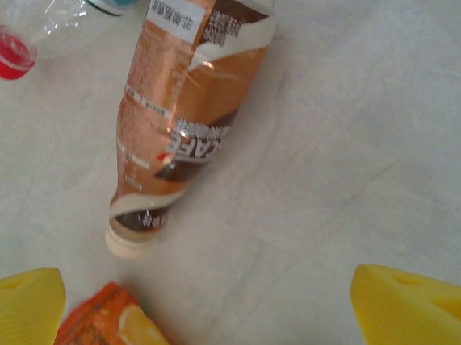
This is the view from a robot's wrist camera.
(1) If each half of the frame held a separate inventory, which half's inventory, left or right, would contain the orange-label bottle @ (x=112, y=331)?
Solution: Left.
(2) If the camera turned away from the orange-label bottle @ (x=112, y=331) by mistake, from which edge of the view would the orange-label bottle @ (x=112, y=331) leave, right or left?
Solution: Left.
